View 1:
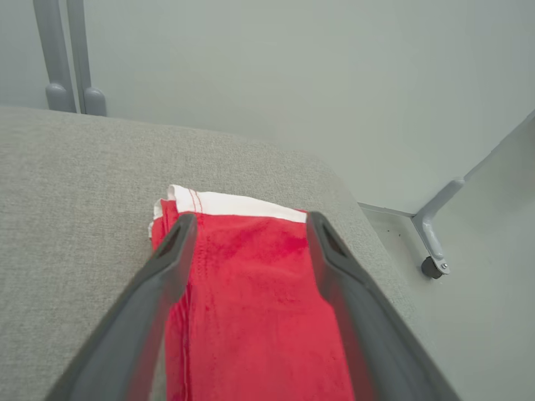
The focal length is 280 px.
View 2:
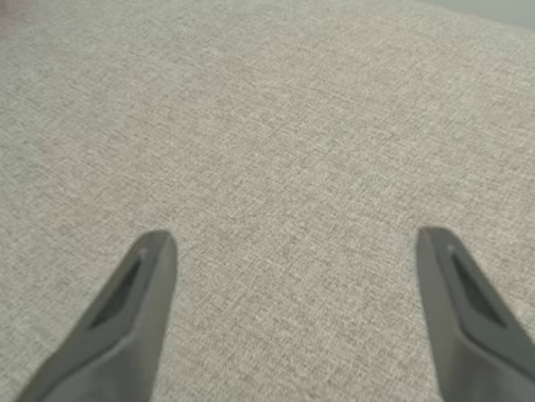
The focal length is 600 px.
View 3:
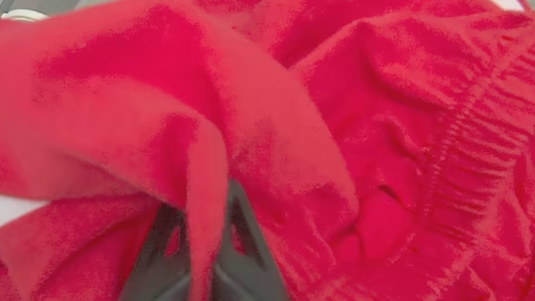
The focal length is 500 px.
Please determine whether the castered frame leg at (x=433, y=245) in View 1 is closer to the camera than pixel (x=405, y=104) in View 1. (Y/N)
N
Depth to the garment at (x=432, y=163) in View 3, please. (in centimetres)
13
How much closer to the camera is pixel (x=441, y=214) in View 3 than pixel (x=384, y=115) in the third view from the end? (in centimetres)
57
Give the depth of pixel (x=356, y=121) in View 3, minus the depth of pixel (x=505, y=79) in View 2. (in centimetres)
-14
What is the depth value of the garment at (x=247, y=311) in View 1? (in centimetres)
17
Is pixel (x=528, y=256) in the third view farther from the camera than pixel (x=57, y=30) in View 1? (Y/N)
N
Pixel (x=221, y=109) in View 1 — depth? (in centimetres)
63
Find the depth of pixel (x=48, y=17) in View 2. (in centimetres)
35
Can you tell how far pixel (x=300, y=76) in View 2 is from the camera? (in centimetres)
28
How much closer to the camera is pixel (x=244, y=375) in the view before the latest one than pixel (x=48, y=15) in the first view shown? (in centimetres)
25
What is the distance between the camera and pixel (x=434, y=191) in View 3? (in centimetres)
13
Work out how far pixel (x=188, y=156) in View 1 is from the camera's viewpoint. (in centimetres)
30
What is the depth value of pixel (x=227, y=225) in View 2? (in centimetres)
22
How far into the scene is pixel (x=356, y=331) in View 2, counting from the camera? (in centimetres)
18
